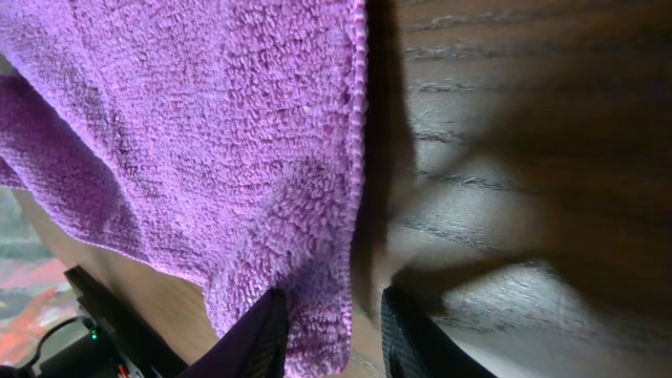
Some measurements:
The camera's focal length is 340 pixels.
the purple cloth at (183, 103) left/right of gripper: left
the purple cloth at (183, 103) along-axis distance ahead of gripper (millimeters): 42
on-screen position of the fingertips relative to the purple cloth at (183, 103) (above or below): below
